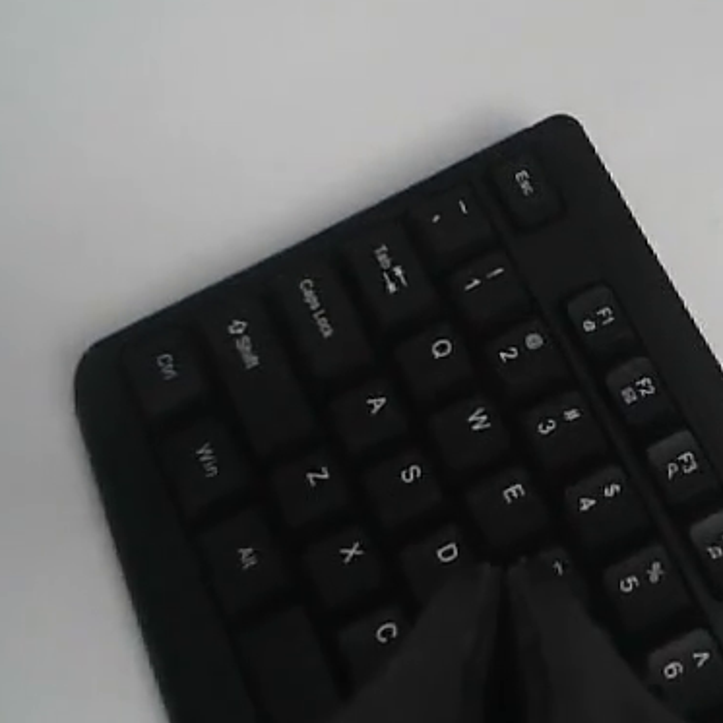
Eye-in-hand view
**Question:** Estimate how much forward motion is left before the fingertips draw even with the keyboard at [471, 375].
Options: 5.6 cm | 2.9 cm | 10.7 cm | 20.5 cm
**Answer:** 10.7 cm

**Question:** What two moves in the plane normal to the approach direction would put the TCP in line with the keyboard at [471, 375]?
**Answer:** left: 0.4 cm, then up: 0.6 cm

